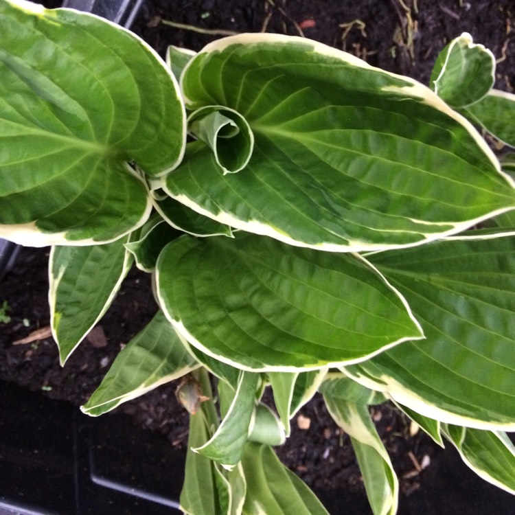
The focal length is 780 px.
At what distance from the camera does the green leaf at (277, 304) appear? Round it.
15 inches.

